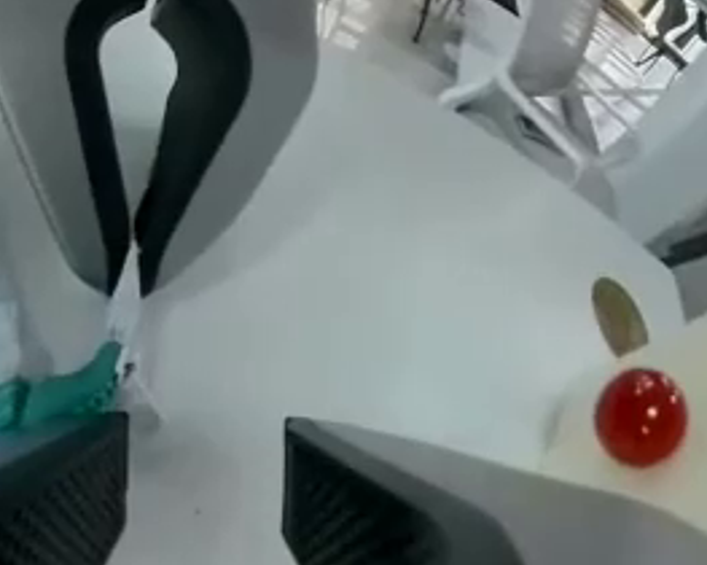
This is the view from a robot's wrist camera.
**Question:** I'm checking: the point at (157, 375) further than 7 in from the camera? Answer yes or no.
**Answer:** No.

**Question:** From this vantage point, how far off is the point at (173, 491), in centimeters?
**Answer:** The camera is 10.4 cm from the point at (173, 491).

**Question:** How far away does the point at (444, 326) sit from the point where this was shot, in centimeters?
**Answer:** 18.0 cm.

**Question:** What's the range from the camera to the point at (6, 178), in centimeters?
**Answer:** 10.7 cm from the camera.

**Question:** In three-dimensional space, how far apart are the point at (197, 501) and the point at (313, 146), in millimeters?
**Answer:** About 158 mm.

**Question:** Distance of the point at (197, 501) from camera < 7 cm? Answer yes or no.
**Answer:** No.

